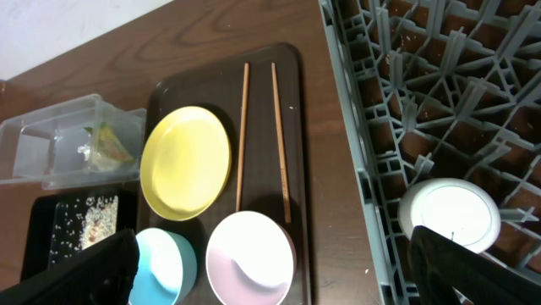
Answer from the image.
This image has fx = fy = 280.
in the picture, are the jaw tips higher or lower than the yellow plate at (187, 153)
Lower.

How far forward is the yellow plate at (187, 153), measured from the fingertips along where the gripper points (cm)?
34.3cm.

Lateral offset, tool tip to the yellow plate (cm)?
Left: 13.7cm.

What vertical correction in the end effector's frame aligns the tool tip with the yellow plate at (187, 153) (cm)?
Down: 12.3cm.

